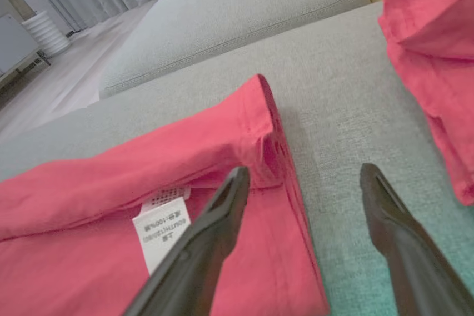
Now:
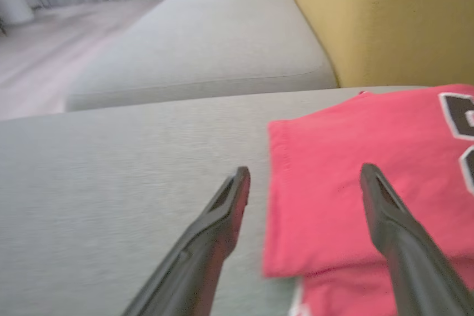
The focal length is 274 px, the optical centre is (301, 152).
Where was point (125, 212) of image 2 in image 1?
hidden
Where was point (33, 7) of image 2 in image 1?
[66, 34]
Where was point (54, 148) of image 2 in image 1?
[82, 131]
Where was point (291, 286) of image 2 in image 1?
hidden
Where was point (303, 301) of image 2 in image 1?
hidden
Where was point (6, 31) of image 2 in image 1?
[51, 62]
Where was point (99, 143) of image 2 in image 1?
[123, 115]
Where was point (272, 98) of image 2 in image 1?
[303, 28]
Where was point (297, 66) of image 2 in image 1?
out of view
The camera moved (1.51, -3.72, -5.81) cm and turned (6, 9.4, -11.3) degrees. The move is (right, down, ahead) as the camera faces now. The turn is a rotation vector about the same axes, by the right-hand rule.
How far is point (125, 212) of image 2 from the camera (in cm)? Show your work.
Match in image 1: hidden, so can't triangulate
Depth ≈ 21.7 cm
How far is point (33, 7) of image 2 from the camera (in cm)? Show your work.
Match in image 1: (66, 34)
Lens distortion: too large to triangulate
Depth ≈ 295.0 cm
